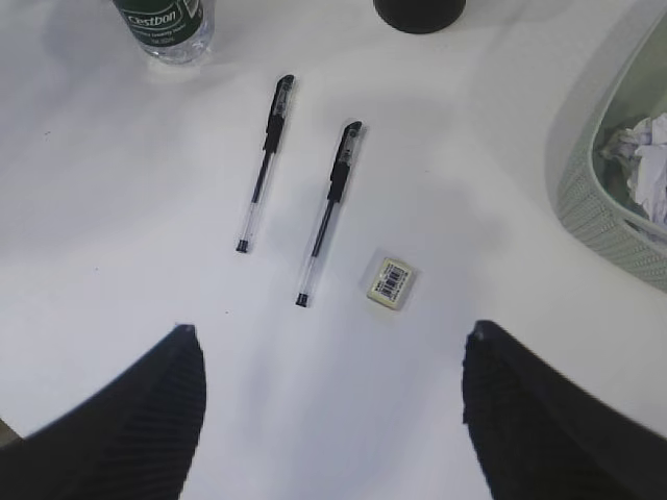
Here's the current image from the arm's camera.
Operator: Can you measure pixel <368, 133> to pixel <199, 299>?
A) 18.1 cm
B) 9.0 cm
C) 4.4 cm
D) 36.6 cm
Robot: A
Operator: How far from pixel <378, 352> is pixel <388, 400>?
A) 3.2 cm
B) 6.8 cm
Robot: A
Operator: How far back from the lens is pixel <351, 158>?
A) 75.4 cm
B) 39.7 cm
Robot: B
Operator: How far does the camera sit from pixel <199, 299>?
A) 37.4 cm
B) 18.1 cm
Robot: A
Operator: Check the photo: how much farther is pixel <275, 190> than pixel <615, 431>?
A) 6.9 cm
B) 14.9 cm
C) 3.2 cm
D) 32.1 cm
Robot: D
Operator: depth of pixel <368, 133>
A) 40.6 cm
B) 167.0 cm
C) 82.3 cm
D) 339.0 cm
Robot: A
